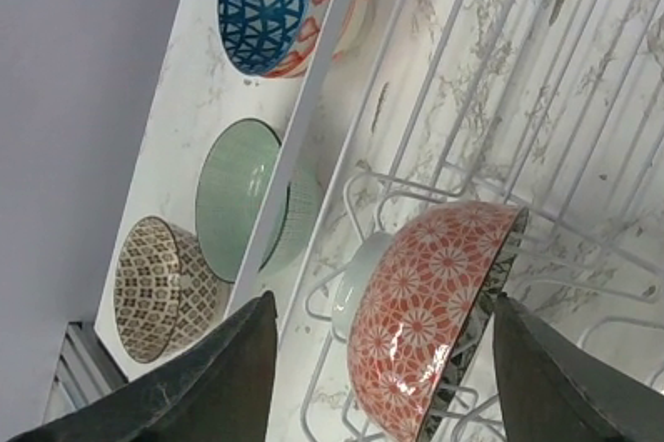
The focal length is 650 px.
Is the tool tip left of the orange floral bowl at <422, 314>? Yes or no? Yes.
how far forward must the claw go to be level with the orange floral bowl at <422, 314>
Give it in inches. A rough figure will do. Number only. 2
